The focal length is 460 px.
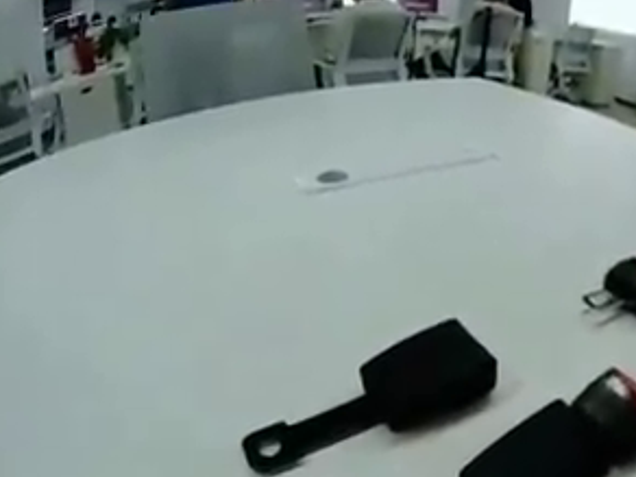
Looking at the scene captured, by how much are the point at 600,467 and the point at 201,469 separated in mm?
216

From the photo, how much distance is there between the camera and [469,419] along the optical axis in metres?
0.248

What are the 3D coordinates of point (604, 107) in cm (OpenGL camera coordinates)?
(279.1, 140.6, -388.7)

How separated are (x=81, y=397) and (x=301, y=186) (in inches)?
14.53

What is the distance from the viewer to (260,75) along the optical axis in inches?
45.66

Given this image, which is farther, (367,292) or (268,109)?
(268,109)

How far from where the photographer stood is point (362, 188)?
561 mm

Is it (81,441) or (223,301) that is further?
(223,301)

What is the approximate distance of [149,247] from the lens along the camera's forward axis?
18.95 inches

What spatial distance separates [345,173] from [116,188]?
351 millimetres

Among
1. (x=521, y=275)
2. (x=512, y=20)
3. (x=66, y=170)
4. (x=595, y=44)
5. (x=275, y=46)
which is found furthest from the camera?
(x=595, y=44)

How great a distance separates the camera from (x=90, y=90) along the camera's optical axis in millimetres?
2356

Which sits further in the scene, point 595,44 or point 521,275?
point 595,44

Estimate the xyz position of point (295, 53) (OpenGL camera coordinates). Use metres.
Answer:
(-0.085, 0.491, -1.177)

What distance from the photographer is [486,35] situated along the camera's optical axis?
8.827ft

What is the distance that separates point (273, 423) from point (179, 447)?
6.2 cm

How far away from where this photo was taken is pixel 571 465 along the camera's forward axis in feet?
0.574

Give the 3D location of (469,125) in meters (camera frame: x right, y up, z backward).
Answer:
(0.266, 0.210, -0.789)

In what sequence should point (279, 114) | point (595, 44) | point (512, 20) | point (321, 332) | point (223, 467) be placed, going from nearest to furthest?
1. point (223, 467)
2. point (321, 332)
3. point (279, 114)
4. point (512, 20)
5. point (595, 44)

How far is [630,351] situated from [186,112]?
3.598 feet

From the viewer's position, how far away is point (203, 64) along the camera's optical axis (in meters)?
1.111

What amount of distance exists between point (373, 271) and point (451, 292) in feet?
0.239

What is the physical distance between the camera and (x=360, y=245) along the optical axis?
0.440 m
